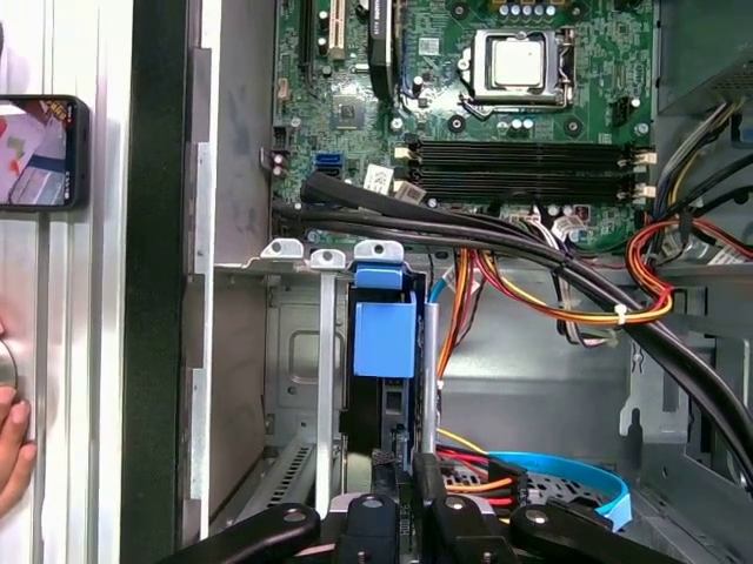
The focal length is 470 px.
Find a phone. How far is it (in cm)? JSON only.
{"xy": [42, 128], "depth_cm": 31.8}
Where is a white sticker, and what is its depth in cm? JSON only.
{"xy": [378, 181], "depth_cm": 24.0}
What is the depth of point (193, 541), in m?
0.16
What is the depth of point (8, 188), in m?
0.32
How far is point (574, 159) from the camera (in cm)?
29.5
